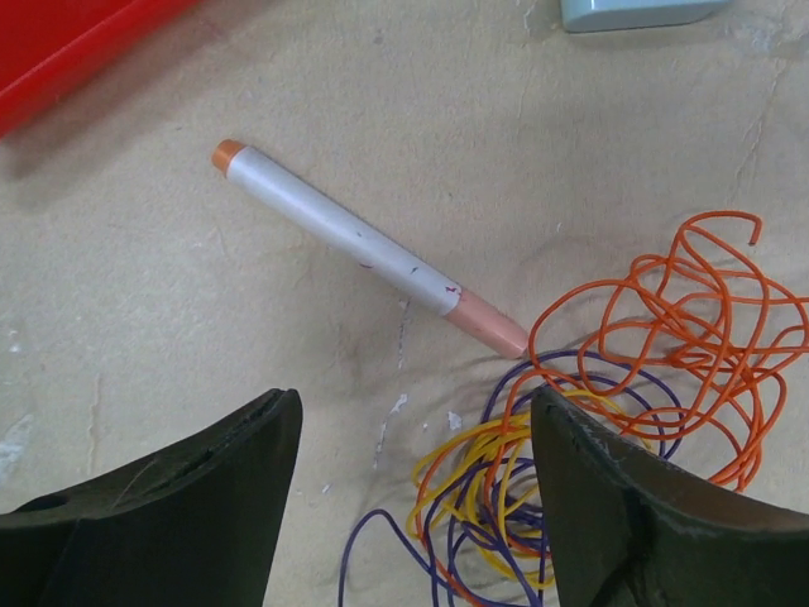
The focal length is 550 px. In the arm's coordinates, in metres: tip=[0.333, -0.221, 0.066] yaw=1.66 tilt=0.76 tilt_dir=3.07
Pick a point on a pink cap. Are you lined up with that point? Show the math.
Pink cap: at (475, 316)
Where the gripper would land if it went straight down: (397, 366)
Gap right in the picture ≈ 0.028 m
Gap up in the picture ≈ 0.019 m
Picture right, in the arm's axes = (cos(yaw), sin(yaw)) = (cos(1.66), sin(1.66)) = (-0.089, 0.996)
Picture up, in the arm's axes = (-sin(yaw), cos(yaw)) = (-0.996, -0.089)
Move = gap right × picture right + gap up × picture up = 0.028 × (-0.089, 0.996) + 0.019 × (-0.996, -0.089) = (-0.021, 0.026) m
Goal = tip + move = (0.333, -0.221) + (-0.021, 0.026) = (0.312, -0.195) m
Distance to move = √((-0.021)² + 0.026²) = 0.033 m
Lined up (within 0.02 m)? 0.033 ≥ 0.02, so no
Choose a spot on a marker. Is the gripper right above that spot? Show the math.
Marker: at (253, 171)
Where the gripper would land if it went straight down: (397, 366)
Gap right in the picture ≈ -0.047 m
Gap up in the picture ≈ 0.066 m
Picture right, in the arm's axes = (cos(yaw), sin(yaw)) = (cos(1.66), sin(1.66)) = (-0.089, 0.996)
Picture up, in the arm's axes = (-sin(yaw), cos(yaw)) = (-0.996, -0.089)
Move = gap right × picture right + gap up × picture up = -0.047 × (-0.089, 0.996) + 0.066 × (-0.996, -0.089) = (-0.062, -0.053) m
Goal = tip + move = (0.333, -0.221) + (-0.062, -0.053) = (0.271, -0.274) m
Distance to move = √((-0.062)² + (-0.053)²) = 0.082 m
Lined up (within 0.02 m)? 0.082 ≥ 0.02, so no
